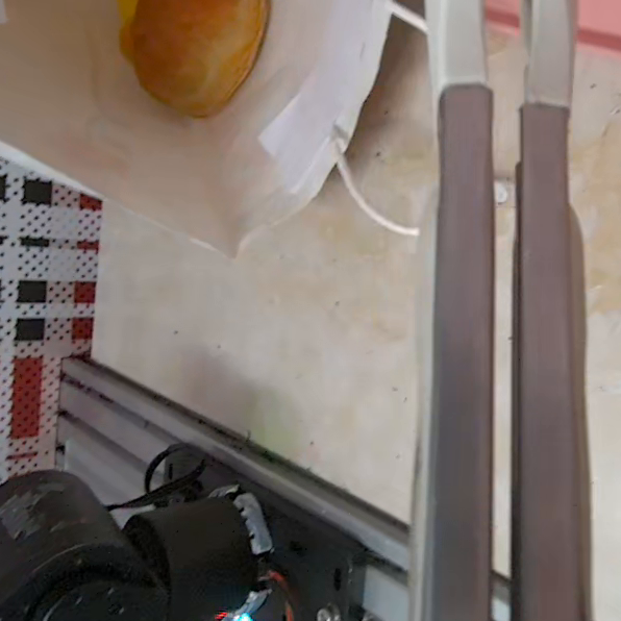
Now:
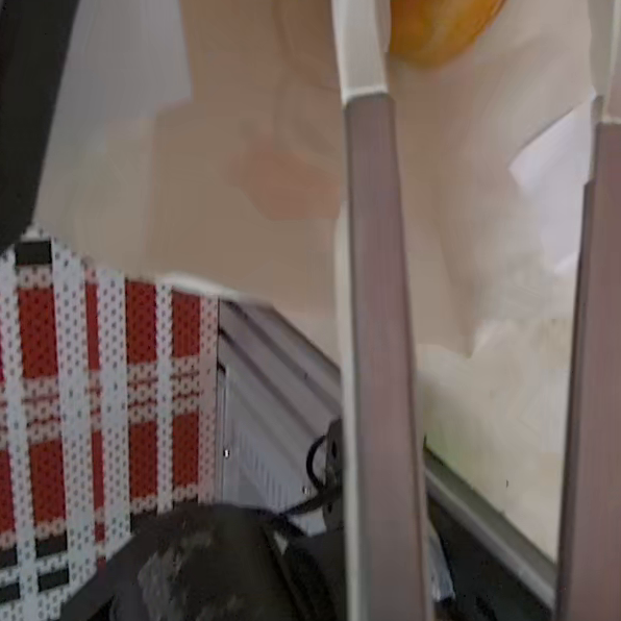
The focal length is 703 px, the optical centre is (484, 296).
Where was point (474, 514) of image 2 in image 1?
[279, 477]
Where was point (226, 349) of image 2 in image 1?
[67, 426]
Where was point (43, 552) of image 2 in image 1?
out of view
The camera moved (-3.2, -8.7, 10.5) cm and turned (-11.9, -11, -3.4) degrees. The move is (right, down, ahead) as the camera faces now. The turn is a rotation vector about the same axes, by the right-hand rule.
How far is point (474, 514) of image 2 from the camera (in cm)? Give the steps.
In image 1: (279, 477)
Lens distortion: small, but non-square pixels can throw off triangulation
Depth by eye ≈ 31.9 cm
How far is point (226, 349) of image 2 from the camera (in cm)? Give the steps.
In image 1: (67, 426)
Lens distortion: small, but non-square pixels can throw off triangulation
Depth by eye ≈ 57.1 cm
